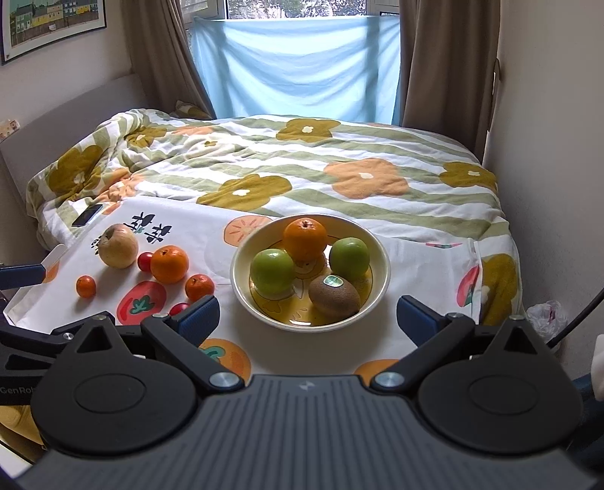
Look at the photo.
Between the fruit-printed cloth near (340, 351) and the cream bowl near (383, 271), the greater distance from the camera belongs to the cream bowl.
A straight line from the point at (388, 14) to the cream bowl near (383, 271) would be 150.9 cm long.
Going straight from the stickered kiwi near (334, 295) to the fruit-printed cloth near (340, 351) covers 6.4 cm.
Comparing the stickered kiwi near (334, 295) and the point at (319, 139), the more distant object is the point at (319, 139).
